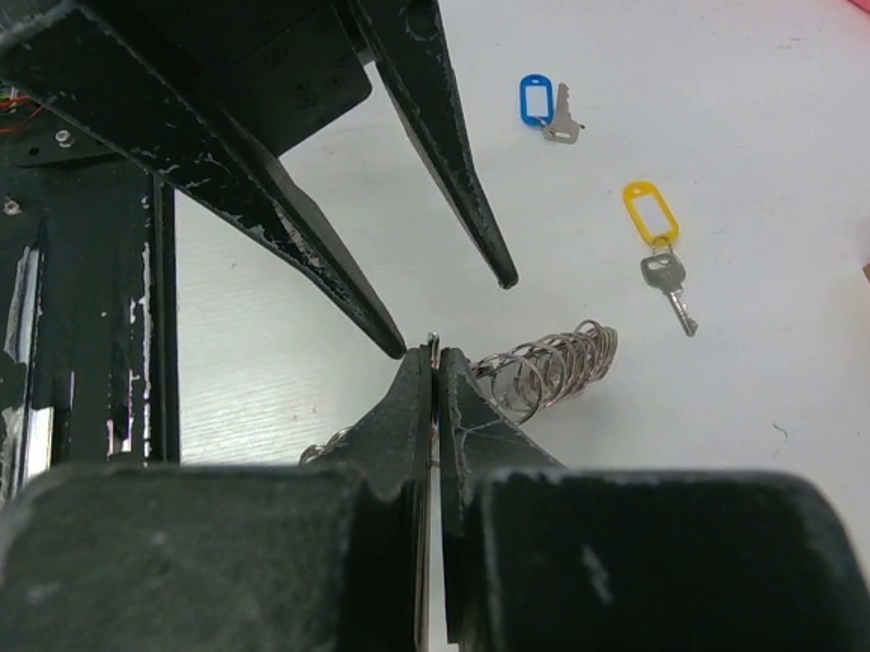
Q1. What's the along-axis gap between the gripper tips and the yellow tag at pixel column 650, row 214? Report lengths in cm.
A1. 18.3 centimeters.

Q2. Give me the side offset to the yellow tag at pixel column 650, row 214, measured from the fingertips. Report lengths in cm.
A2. Right by 12.9 centimeters.

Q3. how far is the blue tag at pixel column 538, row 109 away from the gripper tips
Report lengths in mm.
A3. 290 millimeters.

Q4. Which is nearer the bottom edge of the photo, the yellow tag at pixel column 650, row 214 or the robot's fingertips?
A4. The robot's fingertips.

